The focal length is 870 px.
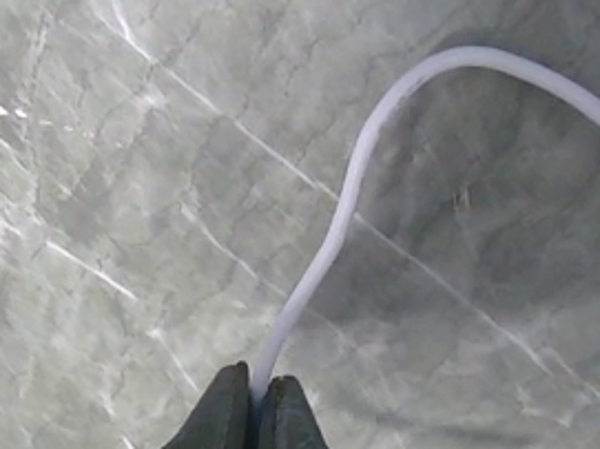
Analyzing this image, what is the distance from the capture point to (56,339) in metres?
0.185

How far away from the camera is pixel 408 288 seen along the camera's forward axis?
0.503 feet

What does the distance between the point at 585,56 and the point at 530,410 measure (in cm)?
6.9

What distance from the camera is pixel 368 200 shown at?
0.147 metres

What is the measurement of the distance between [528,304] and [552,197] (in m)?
0.021

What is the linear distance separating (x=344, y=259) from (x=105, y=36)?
0.055 m

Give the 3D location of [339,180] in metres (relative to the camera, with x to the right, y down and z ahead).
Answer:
(0.007, -0.007, 0.146)

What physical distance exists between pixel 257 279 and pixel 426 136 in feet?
0.144

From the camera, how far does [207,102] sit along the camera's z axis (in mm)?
146

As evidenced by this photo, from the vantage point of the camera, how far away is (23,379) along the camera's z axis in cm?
19.5

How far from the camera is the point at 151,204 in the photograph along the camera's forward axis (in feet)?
0.523

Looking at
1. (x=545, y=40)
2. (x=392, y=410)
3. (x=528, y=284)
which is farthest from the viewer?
(x=392, y=410)

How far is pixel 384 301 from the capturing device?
0.157 m

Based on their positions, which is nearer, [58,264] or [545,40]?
[545,40]

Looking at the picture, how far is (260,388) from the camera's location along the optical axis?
161 mm

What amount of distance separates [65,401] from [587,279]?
118mm

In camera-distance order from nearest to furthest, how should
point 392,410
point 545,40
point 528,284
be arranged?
point 545,40, point 528,284, point 392,410

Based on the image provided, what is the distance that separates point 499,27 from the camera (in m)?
0.127

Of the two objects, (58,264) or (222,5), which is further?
(58,264)

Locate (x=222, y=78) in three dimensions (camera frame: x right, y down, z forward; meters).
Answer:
(-0.013, -0.023, 0.143)

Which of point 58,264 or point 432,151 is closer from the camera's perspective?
point 432,151

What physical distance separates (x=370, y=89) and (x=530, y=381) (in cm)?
6.2

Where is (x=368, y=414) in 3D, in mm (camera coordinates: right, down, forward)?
(14, 38, 172)
